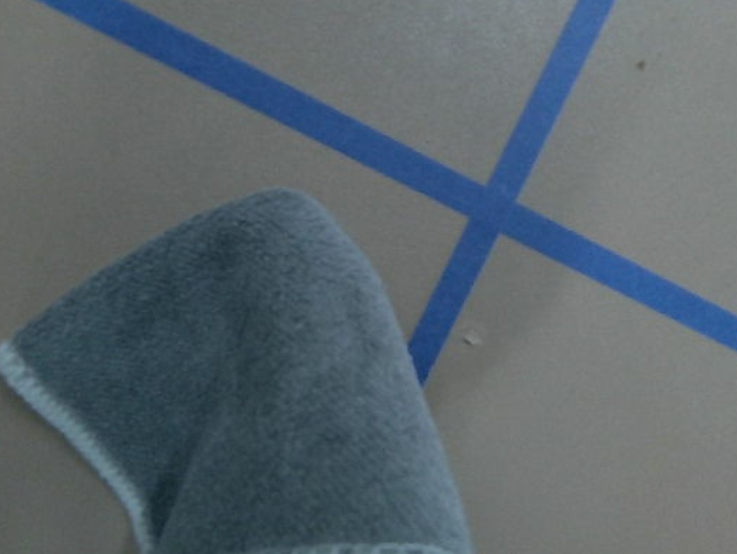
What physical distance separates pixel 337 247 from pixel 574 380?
0.089 meters

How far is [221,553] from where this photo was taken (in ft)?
0.388

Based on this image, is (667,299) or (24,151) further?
(667,299)

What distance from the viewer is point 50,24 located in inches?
6.72

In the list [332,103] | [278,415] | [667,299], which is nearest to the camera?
[278,415]

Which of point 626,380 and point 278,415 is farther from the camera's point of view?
point 626,380

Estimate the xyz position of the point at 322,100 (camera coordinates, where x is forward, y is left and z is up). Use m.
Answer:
(0.182, 0.013, 0.049)

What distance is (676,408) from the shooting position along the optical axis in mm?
209

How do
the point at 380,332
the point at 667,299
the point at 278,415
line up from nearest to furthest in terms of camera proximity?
the point at 278,415 → the point at 380,332 → the point at 667,299

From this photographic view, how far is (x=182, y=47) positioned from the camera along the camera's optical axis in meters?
0.176

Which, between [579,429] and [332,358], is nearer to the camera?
[332,358]

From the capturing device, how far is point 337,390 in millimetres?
141

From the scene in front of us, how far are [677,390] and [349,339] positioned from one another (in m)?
0.120

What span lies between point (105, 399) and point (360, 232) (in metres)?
0.081

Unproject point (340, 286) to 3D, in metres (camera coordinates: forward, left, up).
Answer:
(0.160, 0.007, -0.002)

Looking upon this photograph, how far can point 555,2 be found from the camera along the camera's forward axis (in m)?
0.187

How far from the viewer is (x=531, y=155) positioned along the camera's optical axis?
0.630ft

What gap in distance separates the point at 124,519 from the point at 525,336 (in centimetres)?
13.0

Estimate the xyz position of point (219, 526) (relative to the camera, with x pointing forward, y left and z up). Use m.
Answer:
(0.122, 0.028, -0.047)

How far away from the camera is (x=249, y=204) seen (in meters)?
0.175

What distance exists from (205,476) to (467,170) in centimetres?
11.0

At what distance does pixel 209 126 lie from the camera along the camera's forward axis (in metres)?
0.179
